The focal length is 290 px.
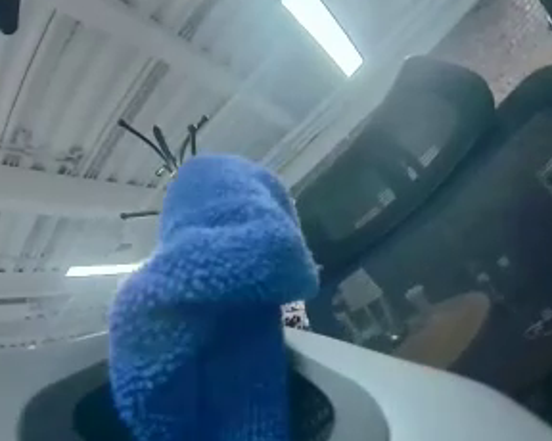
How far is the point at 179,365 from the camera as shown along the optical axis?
6.5cm

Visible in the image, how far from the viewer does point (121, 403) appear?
0.061 metres

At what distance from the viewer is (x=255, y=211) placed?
0.081m

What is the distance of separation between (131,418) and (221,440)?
0.024 m

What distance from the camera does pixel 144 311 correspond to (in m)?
0.064

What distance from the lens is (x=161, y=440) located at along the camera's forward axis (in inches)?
2.44

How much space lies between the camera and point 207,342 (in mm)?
68

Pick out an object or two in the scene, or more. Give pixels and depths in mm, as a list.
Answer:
- cloth (204,326): 67 mm

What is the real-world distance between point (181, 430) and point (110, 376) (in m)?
0.023

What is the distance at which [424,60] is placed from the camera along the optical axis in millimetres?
312

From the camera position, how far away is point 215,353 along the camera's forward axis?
70 mm

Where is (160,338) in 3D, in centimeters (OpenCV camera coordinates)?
(-2.6, 2.9, 6.4)

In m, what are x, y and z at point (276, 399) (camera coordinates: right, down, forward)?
(0.002, 0.047, 0.073)
